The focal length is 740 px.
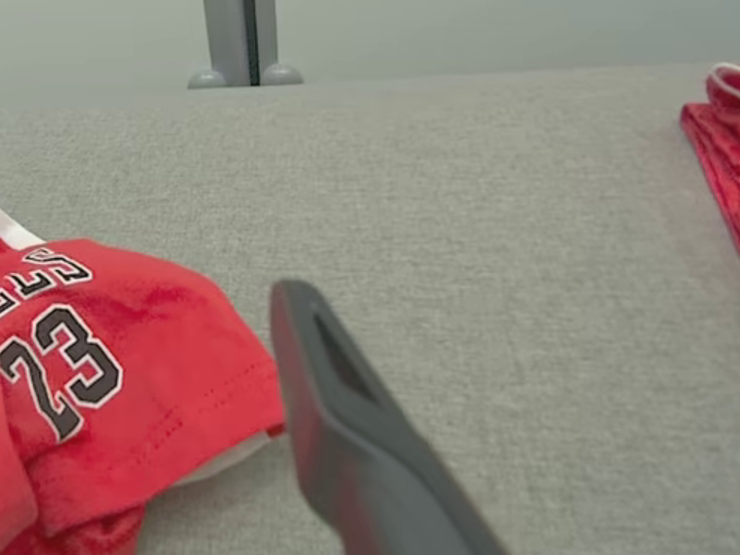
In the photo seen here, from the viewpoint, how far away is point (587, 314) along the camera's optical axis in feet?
0.87

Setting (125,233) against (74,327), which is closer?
(74,327)

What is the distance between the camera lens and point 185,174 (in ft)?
1.08

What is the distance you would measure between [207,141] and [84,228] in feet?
0.29

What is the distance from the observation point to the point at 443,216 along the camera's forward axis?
11.95 inches

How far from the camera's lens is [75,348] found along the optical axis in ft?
0.64

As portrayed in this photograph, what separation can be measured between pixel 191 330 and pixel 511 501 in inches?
3.67

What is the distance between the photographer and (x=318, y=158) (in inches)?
13.42

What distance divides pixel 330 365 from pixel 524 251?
205mm

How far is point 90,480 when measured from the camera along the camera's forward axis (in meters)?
0.17

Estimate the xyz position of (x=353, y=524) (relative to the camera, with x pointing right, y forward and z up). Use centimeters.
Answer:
(-0.2, 8.0, -2.5)

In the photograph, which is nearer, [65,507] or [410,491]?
[410,491]

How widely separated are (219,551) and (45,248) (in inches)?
4.02

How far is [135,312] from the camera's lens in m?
0.20

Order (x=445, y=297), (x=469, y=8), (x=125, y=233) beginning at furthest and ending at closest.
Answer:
(x=469, y=8) > (x=125, y=233) > (x=445, y=297)

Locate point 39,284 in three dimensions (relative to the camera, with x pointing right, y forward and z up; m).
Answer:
(-0.093, 0.198, -0.002)

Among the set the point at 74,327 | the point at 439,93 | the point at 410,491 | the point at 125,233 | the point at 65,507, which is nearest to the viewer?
the point at 410,491

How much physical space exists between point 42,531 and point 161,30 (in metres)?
0.58

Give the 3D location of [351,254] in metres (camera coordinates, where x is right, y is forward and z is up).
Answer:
(-0.007, 0.282, 0.009)

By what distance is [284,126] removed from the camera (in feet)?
1.22

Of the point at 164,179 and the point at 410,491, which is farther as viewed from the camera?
the point at 164,179

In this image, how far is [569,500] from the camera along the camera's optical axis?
0.698ft

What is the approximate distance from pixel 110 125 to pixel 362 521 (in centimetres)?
34.7
